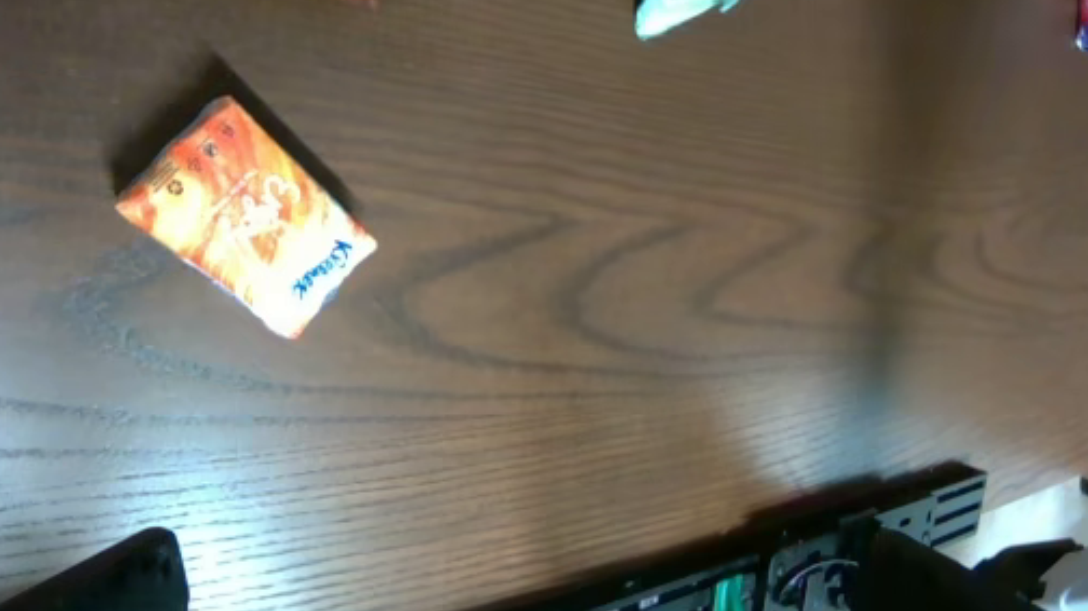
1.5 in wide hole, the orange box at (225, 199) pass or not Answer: Nope
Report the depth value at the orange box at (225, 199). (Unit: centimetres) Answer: 23.3 cm
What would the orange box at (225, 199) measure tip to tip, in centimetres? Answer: 7.3 cm
